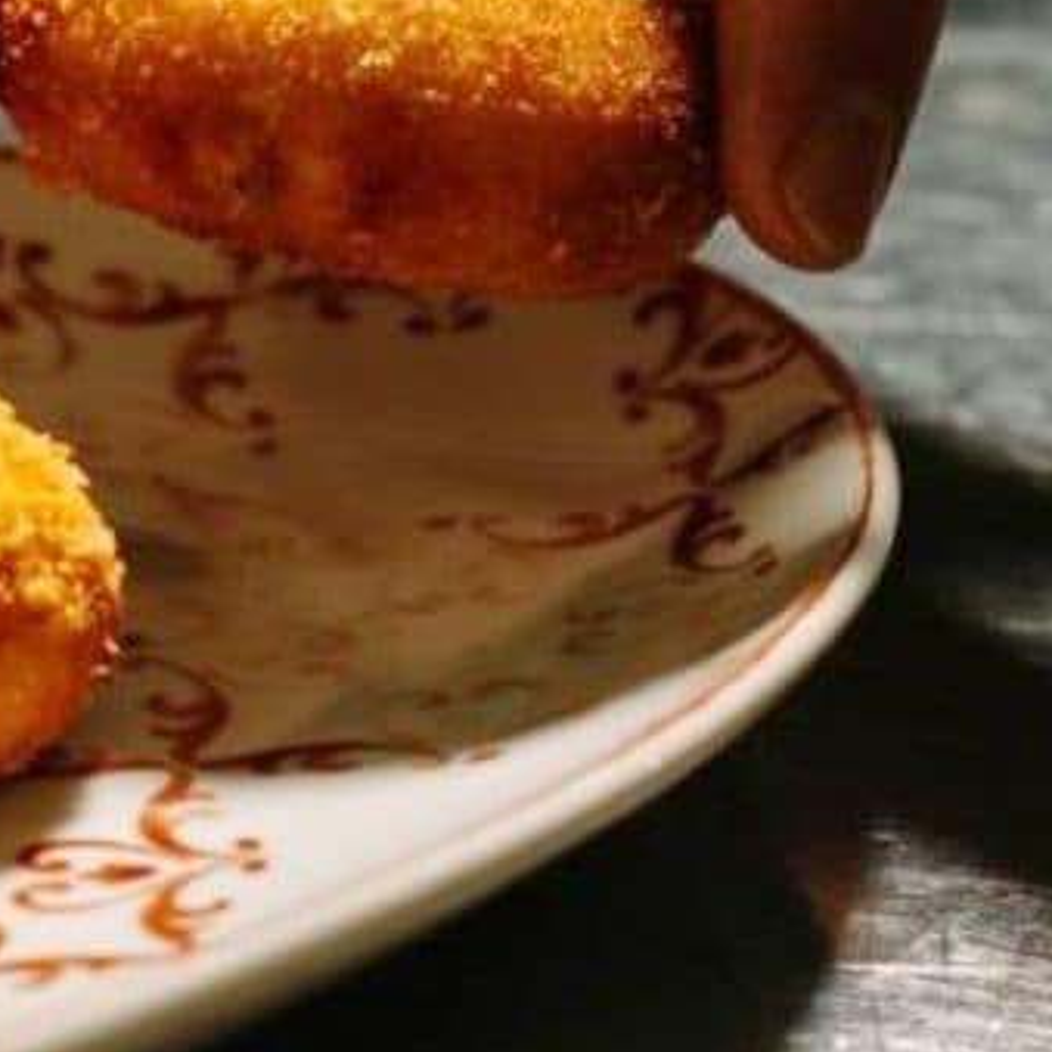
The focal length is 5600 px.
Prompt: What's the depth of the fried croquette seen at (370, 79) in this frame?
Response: The camera is 42 centimeters from the fried croquette seen at (370, 79).

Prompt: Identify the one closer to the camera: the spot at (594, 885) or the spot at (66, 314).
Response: The spot at (594, 885), I think.

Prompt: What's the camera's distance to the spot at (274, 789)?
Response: About 39 centimeters from the camera.

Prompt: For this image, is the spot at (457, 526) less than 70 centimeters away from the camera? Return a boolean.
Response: True

